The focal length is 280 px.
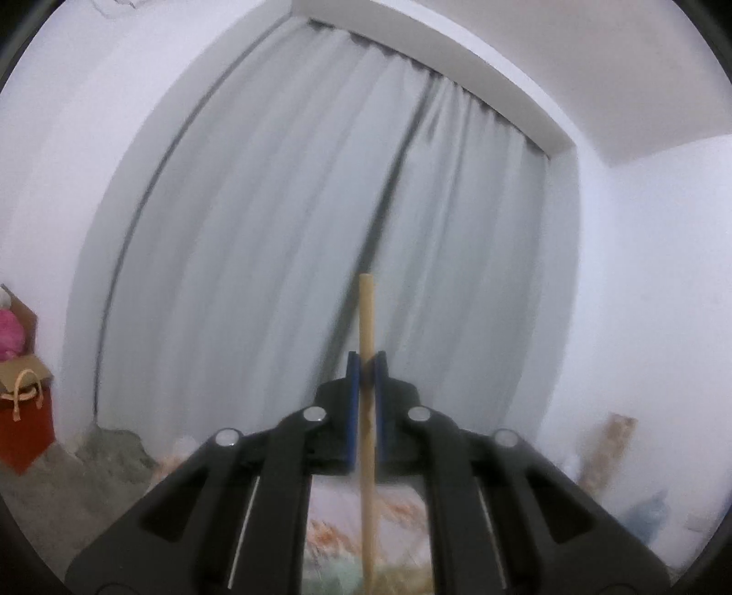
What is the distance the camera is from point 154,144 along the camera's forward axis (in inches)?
29.08

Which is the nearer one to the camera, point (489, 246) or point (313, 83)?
point (313, 83)

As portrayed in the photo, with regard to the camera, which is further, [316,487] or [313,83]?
[313,83]

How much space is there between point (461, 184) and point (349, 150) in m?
0.612

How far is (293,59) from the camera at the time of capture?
1069mm

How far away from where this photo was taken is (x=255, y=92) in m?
1.022

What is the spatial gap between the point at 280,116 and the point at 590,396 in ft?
7.499

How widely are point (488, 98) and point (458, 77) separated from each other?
24.5 cm

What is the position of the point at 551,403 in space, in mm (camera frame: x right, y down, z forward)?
(936, 572, 1130)

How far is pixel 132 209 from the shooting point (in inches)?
30.72

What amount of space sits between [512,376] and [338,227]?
123.5cm

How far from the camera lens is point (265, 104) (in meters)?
1.042

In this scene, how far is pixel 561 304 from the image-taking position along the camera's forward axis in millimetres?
1254

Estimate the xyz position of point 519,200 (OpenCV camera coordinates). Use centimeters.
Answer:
(91.9, -55.3, 146.3)

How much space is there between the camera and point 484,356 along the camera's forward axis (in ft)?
4.570

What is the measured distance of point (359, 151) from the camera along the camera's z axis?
3.787ft

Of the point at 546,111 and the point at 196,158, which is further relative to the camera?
the point at 546,111
